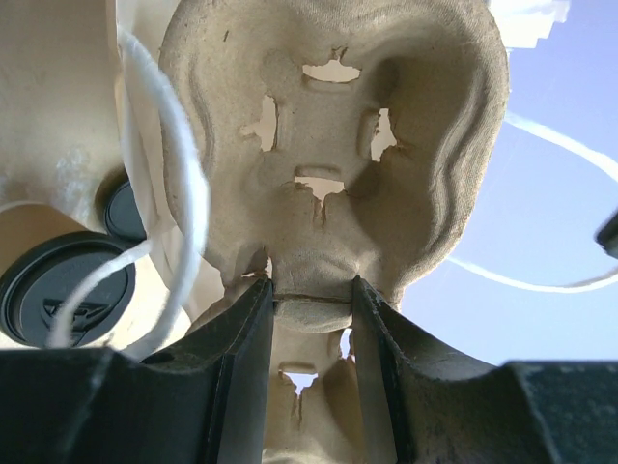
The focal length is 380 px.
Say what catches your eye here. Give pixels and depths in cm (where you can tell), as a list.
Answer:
- pulp cup carrier (328, 145): 15.0 cm
- takeout coffee (61, 291): 25.1 cm
- white cord handle (184, 185)

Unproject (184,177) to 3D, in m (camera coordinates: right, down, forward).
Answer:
(-0.042, -0.019, 0.122)

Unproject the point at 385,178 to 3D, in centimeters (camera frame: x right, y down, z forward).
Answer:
(2.7, -2.4, 15.1)

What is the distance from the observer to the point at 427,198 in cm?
13.2

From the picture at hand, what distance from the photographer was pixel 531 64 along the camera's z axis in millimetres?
629

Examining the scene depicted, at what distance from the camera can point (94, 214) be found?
0.348m

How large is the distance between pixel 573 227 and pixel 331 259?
1.972 ft

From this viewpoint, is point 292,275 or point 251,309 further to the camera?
point 292,275

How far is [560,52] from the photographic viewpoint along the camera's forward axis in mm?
611

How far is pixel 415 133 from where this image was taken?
0.133m

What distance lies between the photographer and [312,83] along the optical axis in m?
0.136

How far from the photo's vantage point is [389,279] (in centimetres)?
14.4

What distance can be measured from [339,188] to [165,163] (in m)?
0.068

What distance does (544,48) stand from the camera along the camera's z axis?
0.622 metres

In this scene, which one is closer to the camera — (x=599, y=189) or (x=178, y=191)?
(x=178, y=191)

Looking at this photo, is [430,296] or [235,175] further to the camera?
[430,296]

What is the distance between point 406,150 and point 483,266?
571 millimetres

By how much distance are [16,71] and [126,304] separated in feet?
0.587
